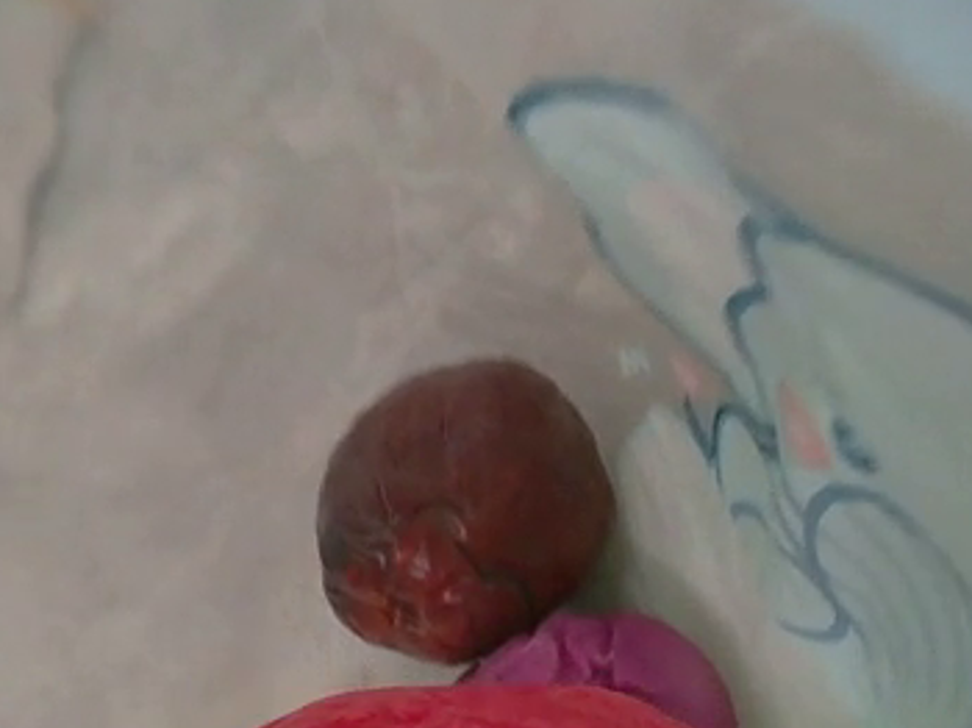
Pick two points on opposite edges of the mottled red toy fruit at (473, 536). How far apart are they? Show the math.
True size ~ 6.8 cm
Edge pixels: (380, 397), (533, 626)
Size in pixels = sqrt((533 - 380)**2 + (626 - 397)**2) = 275 px
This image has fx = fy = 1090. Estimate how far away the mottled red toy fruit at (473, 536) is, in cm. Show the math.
Depth = focal length * true size / size in pixels = 1090 * 6.8 / 275 = 27.0 cm
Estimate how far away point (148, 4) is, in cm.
51.0
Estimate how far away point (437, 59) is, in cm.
39.5
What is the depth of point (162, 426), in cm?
42.6
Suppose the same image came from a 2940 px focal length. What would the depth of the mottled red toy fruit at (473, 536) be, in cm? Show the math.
Depth = focal length * true size / size in pixels = 2940 * 6.8 / 275 = 72.7 cm
